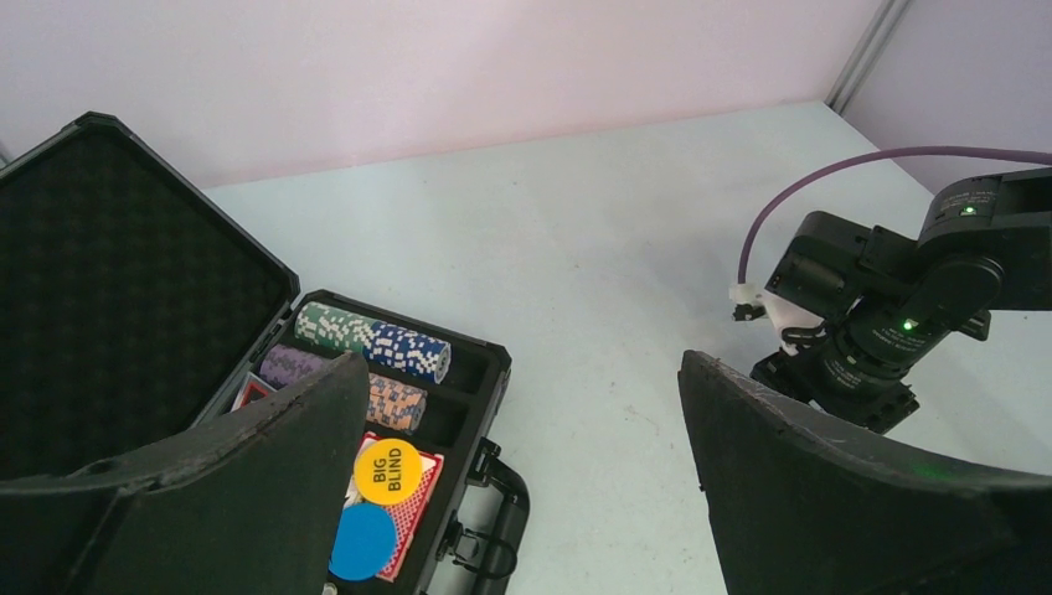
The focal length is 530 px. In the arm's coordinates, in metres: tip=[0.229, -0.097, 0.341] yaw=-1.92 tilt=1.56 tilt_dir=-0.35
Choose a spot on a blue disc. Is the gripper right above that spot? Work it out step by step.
Blue disc: at (366, 536)
Spot straight below the gripper: below the image
Error right in the image ≈ -0.091 m
Error up in the image ≈ 0.024 m
Image right, in the arm's axes = (cos(yaw), sin(yaw)) = (cos(-1.92), sin(-1.92)) = (-0.342, -0.940)
Image up, in the arm's axes = (-sin(yaw), cos(yaw)) = (0.940, -0.342)
Move = error right * image right + error up * image up = -0.091 * (-0.342, -0.940) + 0.024 * (0.940, -0.342) = (0.054, 0.077) m
Goal = tip + move = (0.229, -0.097) + (0.054, 0.077) = (0.283, -0.020) m
Distance to move = sqrt(0.054^2 + 0.077^2) = 0.094 m
Lined up (within 0.02 m)? 0.094 >= 0.02, so no
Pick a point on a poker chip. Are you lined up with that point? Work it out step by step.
Poker chip: at (411, 352)
Spot straight below the gripper: below the image
Error right in the image ≈ -0.080 m
Error up in the image ≈ 0.175 m
Image right, in the arm's axes = (cos(yaw), sin(yaw)) = (cos(-1.92), sin(-1.92)) = (-0.342, -0.940)
Image up, in the arm's axes = (-sin(yaw), cos(yaw)) = (0.940, -0.342)
Move = error right * image right + error up * image up = -0.080 * (-0.342, -0.940) + 0.175 * (0.940, -0.342) = (0.192, 0.015) m
Goal = tip + move = (0.229, -0.097) + (0.192, 0.015) = (0.421, -0.082) m
Distance to move = sqrt(0.192^2 + 0.015^2) = 0.193 m
Lined up (within 0.02 m)? 0.193 >= 0.02, so no
